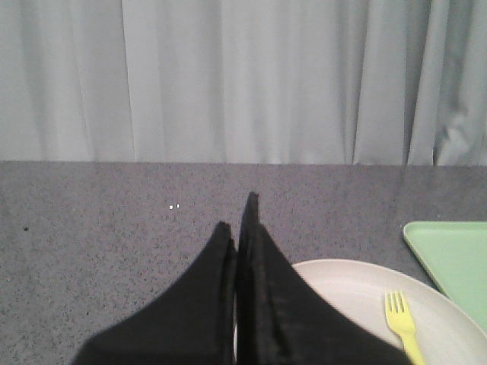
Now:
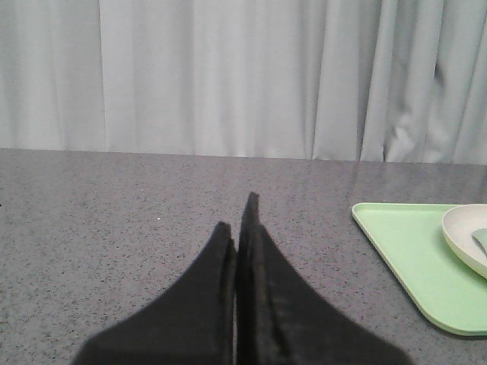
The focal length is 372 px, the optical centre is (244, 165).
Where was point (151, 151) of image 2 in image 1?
[180, 160]
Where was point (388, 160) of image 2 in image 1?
[439, 164]
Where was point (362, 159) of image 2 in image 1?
[410, 163]
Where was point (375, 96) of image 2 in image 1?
[425, 94]
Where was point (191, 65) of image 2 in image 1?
[220, 68]
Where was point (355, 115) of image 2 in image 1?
[402, 117]
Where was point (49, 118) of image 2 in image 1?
[76, 129]
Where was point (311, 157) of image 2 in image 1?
[352, 163]
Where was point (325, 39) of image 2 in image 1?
[367, 34]
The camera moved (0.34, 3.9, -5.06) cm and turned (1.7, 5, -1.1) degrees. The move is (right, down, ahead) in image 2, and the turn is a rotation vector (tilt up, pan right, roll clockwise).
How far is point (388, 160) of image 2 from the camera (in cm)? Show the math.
In image 1: (439, 164)
Lens distortion: small
With the camera's turn undone = (439, 164) rotated by (-1.7, -5, 1.1) degrees = (399, 178)
Parallax in y = 178 - 160 = 18 px
Pixels from centre = 178 - 165 = 13 px
Depth = (focal length * move down - pixels from centre * move ahead) / parallax = (372 * 3.9 - 13 * (-5.06)) / 18 = (1450.8 - (-65.78)) / 18 = 1516.58 / 18 = 84.3 cm
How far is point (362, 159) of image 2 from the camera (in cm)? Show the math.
In image 1: (410, 163)
Lens distortion: small
With the camera's turn undone = (410, 163) rotated by (-1.7, -5, 1.1) degrees = (372, 177)
Parallax in y = 177 - 159 = 18 px
Pixels from centre = 177 - 165 = 12 px
Depth = (focal length * move down - pixels from centre * move ahead) / parallax = (372 * 3.9 - 12 * (-5.06)) / 18 = (1450.8 - (-60.72)) / 18 = 1511.52 / 18 = 84.0 cm
